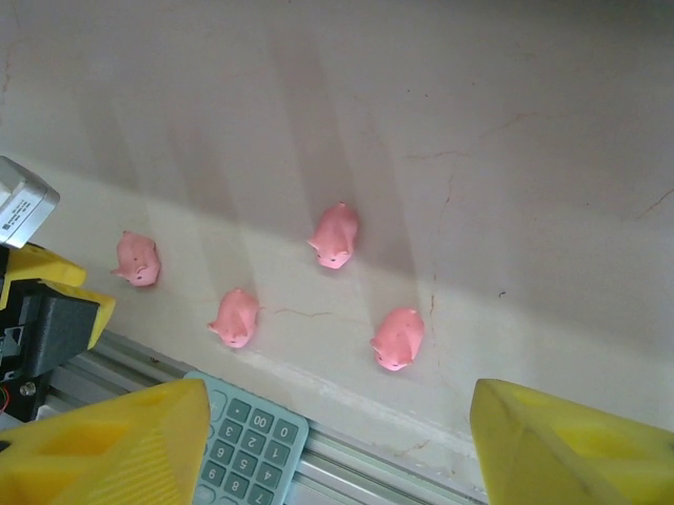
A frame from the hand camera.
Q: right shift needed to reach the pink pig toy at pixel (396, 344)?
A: Yes
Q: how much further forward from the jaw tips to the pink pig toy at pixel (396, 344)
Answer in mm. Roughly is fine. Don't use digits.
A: One hundred fifty-seven millimetres
